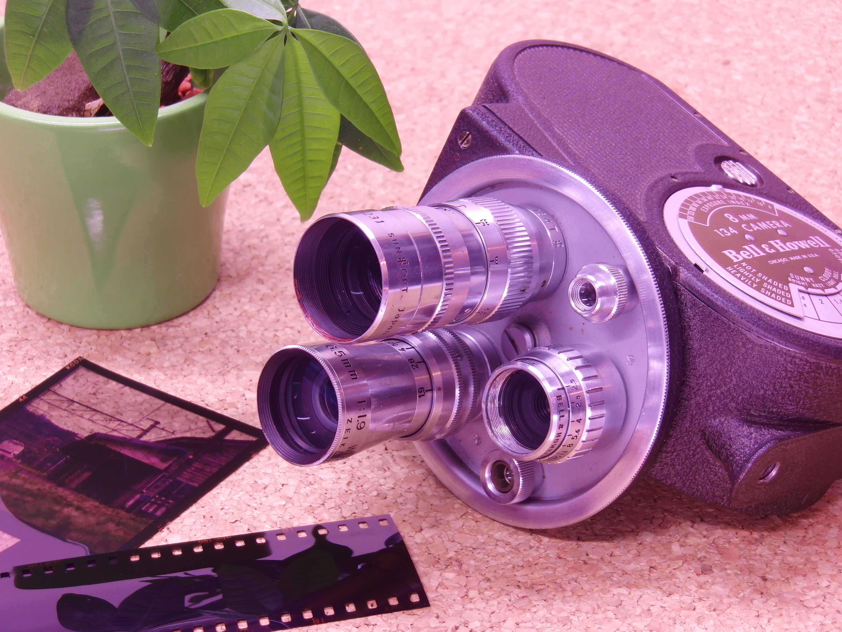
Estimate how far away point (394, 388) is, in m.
0.470
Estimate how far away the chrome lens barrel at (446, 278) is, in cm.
46.6
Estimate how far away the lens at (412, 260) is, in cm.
46.6
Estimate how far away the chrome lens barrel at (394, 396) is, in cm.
48.4
